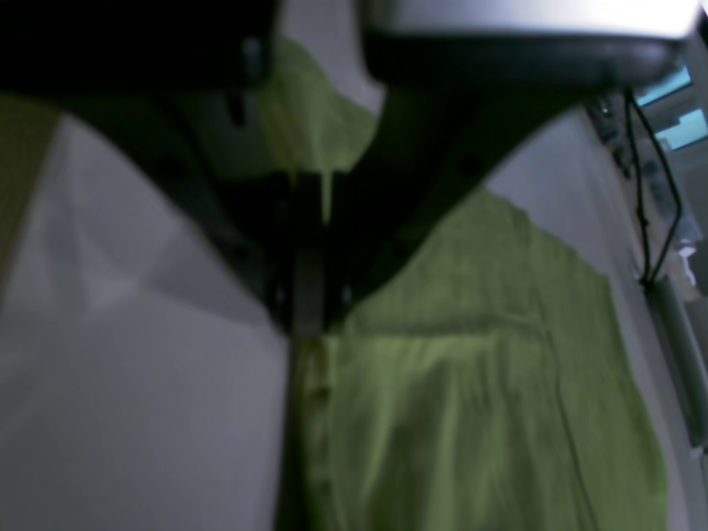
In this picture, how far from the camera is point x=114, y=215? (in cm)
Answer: Approx. 8.8 centimeters.
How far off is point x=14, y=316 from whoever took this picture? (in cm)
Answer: Approx. 7.0 centimeters.
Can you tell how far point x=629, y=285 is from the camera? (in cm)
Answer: Approx. 52.9 centimeters.
